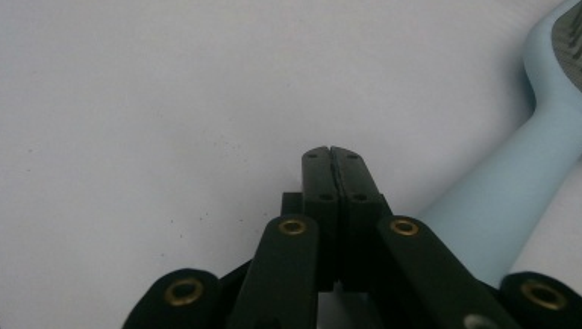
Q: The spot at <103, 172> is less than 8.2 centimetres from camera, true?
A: nope
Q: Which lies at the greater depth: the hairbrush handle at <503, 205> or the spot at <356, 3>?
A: the spot at <356, 3>
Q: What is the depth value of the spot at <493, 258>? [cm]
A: approximately 8.7 centimetres
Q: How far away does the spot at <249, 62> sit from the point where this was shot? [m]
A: approximately 0.143 metres
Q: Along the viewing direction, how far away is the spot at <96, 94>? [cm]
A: approximately 13.2 centimetres
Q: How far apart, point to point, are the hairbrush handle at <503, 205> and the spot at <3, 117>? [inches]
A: approximately 6.9 inches
